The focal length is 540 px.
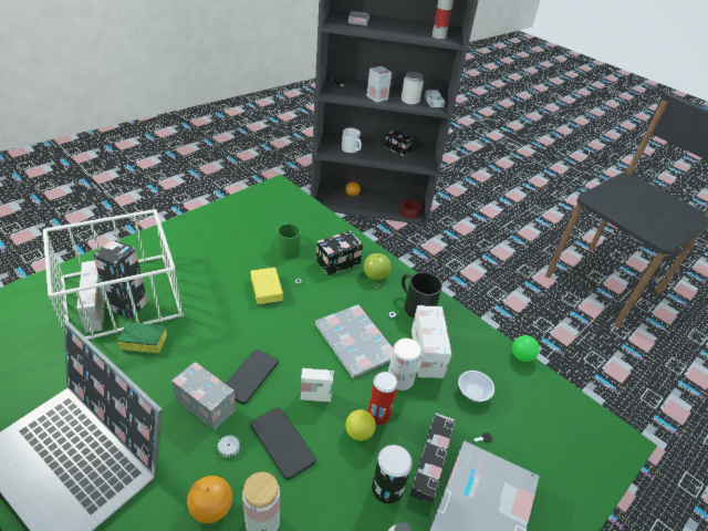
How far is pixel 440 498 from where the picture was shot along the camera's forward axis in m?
1.12

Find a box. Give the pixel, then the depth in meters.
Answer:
[204,395], 1.158 meters

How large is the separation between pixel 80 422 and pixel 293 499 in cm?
48.8

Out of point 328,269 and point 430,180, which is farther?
point 430,180

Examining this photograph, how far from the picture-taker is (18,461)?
108.2 centimetres

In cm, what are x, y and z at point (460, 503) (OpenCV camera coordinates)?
(21.0, 46.9, 106.5)

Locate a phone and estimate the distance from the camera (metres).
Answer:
[251, 375], 1.289 metres

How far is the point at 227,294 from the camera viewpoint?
148.9 centimetres

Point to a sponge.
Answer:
[142, 337]

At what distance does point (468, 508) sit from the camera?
106.0cm

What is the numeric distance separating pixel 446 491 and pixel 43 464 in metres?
0.81

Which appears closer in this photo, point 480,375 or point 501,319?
point 480,375

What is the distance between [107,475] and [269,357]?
0.42 m

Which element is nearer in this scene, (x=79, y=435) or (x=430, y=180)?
(x=79, y=435)

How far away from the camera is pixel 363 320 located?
1446 millimetres

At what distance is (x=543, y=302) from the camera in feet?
8.19

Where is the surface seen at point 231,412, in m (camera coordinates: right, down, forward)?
(-0.274, 0.329, 1.214)

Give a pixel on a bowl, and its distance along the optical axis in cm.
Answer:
(476, 386), 133.0 cm

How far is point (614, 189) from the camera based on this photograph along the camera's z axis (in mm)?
2409

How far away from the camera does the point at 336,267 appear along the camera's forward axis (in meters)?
1.58

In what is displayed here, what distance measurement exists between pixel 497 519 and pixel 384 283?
713 mm
